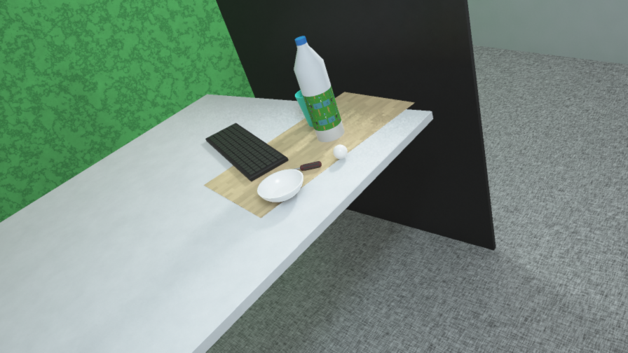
the bottle at (317, 92) distance from lens: 1.26 m.
distant one of the spot at (249, 132), the bowl at (281, 185): The spot at (249, 132).
farther of the spot at (301, 85) and the spot at (599, 229): The spot at (599, 229).
the ball at (340, 151) distance to camera: 1.22 m.
the spot at (458, 342) or the screwdriver at (309, 166) in front: The screwdriver at (309, 166).
camera-to-spot at (49, 286) distance: 1.16 m.
distance the bottle at (317, 92) to the ball at (340, 151): 0.19 m.
